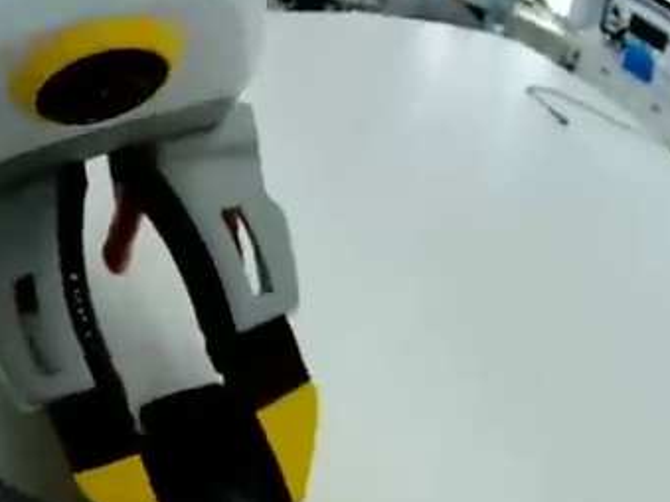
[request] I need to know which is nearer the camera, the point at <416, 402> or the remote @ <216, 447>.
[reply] The remote @ <216, 447> is closest.
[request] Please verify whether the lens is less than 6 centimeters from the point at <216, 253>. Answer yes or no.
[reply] no
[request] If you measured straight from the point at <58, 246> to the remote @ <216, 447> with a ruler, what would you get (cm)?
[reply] Somewhere around 9 centimeters.
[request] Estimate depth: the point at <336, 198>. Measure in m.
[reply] Somewhere near 0.27 meters.
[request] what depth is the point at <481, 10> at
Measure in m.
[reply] Roughly 1.99 meters from the viewpoint.
